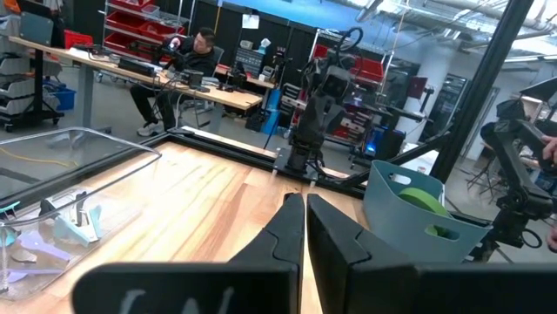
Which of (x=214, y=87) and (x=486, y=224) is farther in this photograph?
(x=214, y=87)

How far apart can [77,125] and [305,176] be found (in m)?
2.74

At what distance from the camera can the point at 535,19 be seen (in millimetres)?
3991

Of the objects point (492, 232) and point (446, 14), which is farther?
point (446, 14)

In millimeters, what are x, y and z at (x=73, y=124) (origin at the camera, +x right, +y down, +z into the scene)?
(-2063, -350, 2774)

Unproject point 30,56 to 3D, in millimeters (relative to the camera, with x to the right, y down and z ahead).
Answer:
(-2141, -883, 2389)

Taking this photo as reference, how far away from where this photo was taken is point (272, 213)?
0.57 meters

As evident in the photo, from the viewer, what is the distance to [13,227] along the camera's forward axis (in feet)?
0.86

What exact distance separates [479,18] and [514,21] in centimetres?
488.1

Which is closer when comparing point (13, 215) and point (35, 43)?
point (13, 215)

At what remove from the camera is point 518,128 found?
0.78 meters

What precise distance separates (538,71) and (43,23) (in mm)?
6127

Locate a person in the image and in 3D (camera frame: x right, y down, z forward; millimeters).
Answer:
(202, 59), at (-799, -1014, 2858)

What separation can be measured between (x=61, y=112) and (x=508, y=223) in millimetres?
3769

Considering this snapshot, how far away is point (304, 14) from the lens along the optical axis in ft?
15.33

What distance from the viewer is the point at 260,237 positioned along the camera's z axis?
2.79 inches

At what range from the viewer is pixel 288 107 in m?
0.56

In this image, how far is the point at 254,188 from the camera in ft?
2.15
